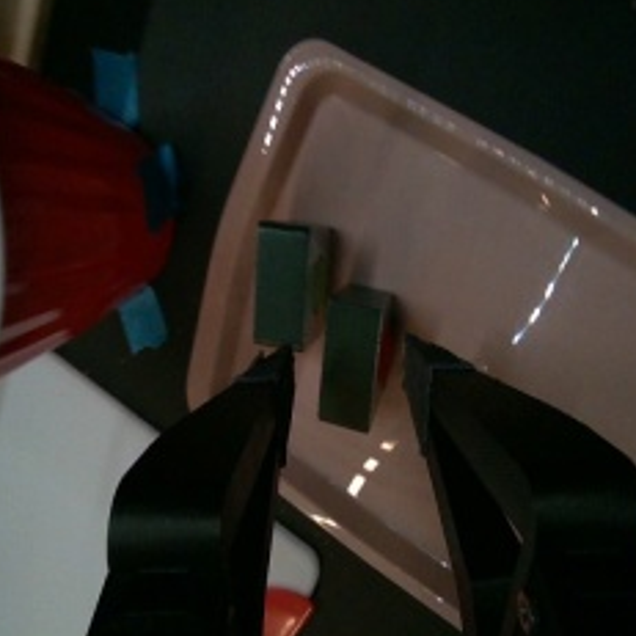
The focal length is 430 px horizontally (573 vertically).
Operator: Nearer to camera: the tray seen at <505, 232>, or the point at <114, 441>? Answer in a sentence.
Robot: Of the tray seen at <505, 232> and the point at <114, 441>, nearest the camera position is the tray seen at <505, 232>.
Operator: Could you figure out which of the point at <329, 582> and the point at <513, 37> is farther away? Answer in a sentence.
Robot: Depth comparison of the point at <329, 582> and the point at <513, 37>: the farther is the point at <329, 582>.
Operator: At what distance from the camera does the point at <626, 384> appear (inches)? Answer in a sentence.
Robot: From the look of it, the point at <626, 384> is 7.5 inches from the camera.
